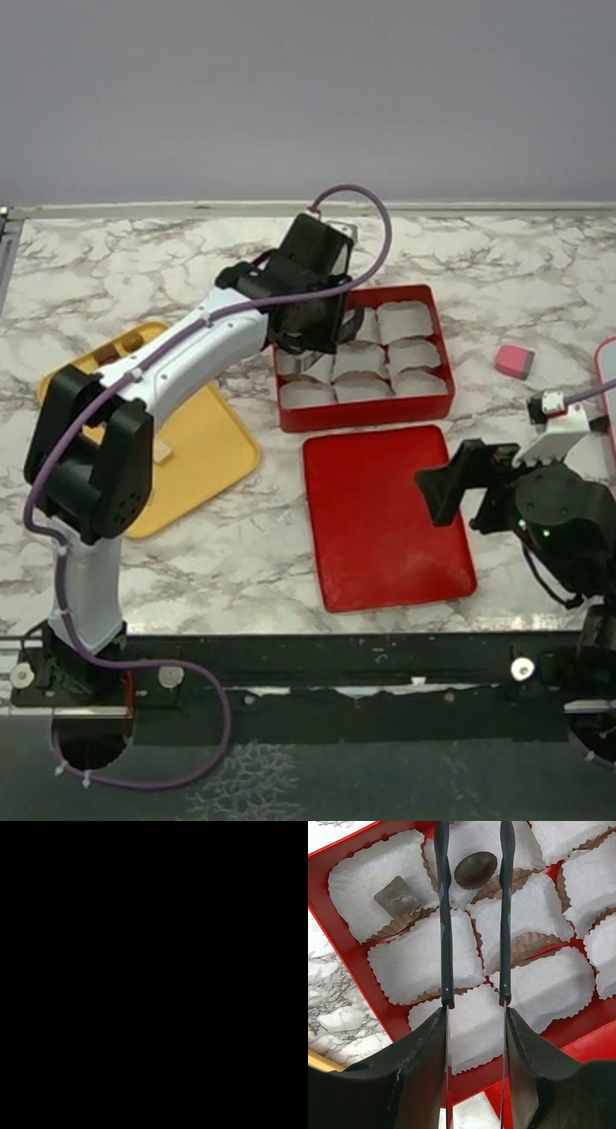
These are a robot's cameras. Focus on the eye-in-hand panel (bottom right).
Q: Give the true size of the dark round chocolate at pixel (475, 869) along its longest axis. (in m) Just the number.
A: 0.037
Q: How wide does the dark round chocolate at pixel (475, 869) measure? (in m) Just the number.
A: 0.025
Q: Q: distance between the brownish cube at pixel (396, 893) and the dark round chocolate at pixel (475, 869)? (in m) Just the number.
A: 0.064
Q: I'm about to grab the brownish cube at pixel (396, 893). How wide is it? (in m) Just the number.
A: 0.026
